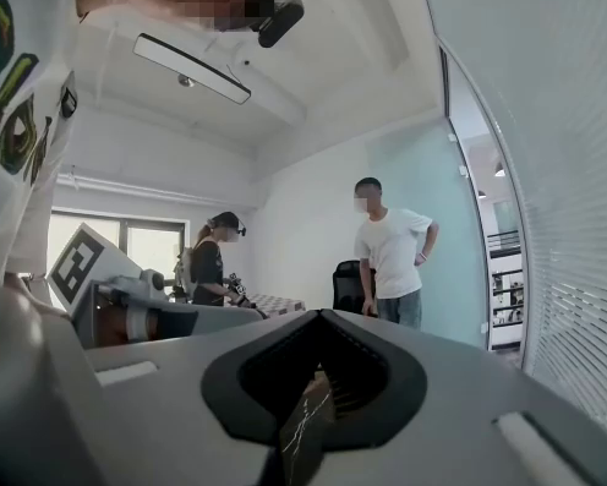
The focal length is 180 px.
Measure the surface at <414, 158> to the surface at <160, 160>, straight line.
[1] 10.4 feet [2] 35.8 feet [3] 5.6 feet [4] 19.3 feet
1
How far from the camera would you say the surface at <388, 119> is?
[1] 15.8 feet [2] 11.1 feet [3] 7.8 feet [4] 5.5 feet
4
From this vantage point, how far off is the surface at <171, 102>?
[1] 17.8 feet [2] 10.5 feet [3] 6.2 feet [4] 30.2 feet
3
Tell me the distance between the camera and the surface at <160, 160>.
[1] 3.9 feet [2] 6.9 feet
2
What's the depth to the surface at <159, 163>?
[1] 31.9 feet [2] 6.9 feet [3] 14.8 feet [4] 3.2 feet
2
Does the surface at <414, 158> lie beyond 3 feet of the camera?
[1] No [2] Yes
2
